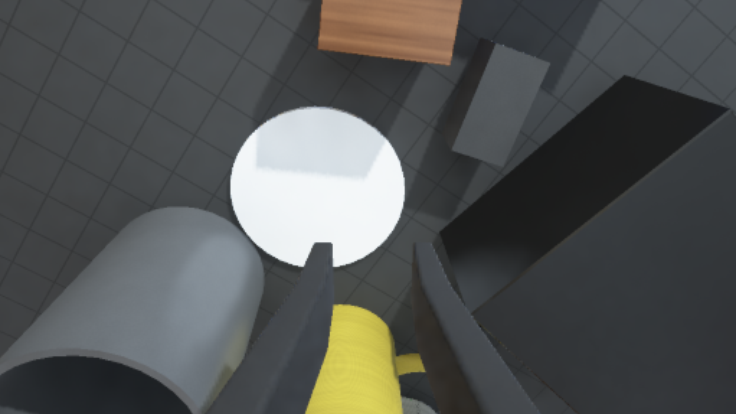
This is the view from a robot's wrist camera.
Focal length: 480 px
Is the target, the block located at 493,101, left or right of where the fingers are?

right

Along the approach axis only, how far from the fingertips to the mug located at 360,406? A rough figure will do.

about 2 inches

What distance along the pointing axis separates the jaws from the box located at 650,271? A rough figure will do.

about 2 inches

distance gripper fingertips→the coaster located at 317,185? A rough figure will do.

about 5 inches

How much should the claw move across and up or down to aim at the mug located at 360,406? A rough figure will do.

0 inches to the left and 4 inches down

Along the approach vector, what's the offset from the TCP to the block located at 389,12? A rough figure will do.

about 3 inches

What forward distance along the gripper's pointing direction separates the fingertips from the mug located at 104,411? A rough figure will do.

about 2 inches

how far do my fingers have to go to hit the spot at pixel 187,329, each way
A rough figure will do.

3 inches to the left, 2 inches down and 1 inch forward

